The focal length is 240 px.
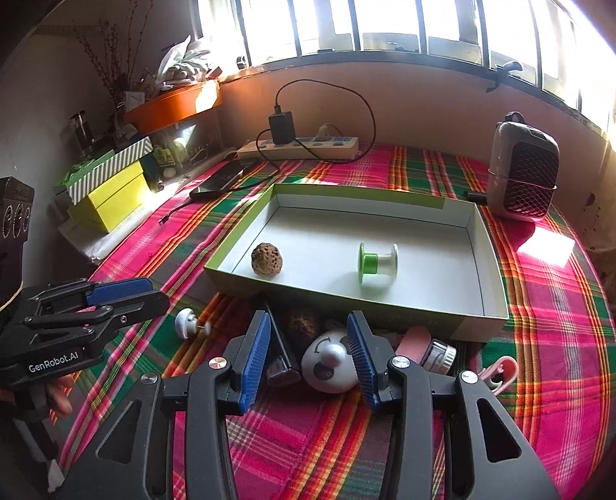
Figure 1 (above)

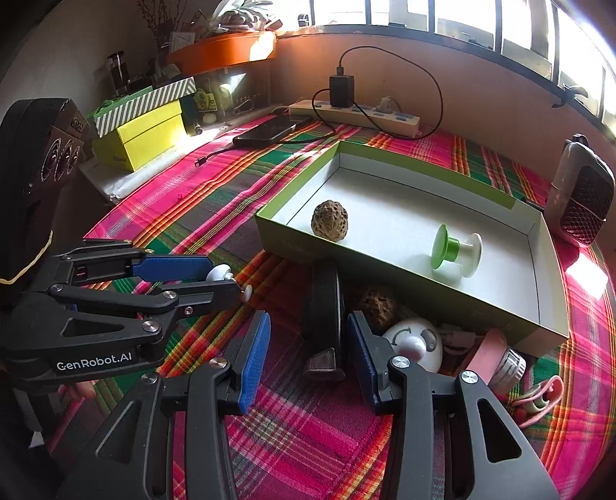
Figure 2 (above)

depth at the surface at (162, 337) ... 77mm
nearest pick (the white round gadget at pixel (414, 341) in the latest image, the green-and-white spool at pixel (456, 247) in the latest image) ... the white round gadget
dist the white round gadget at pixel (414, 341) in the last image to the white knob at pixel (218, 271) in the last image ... 119mm
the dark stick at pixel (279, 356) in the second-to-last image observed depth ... 134mm
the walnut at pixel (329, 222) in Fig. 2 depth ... 161mm
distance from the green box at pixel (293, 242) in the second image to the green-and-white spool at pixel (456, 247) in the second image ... 113mm
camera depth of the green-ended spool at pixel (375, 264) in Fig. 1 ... 183mm
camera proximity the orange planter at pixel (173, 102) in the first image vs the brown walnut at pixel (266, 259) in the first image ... the brown walnut
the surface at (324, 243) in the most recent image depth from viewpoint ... 138mm
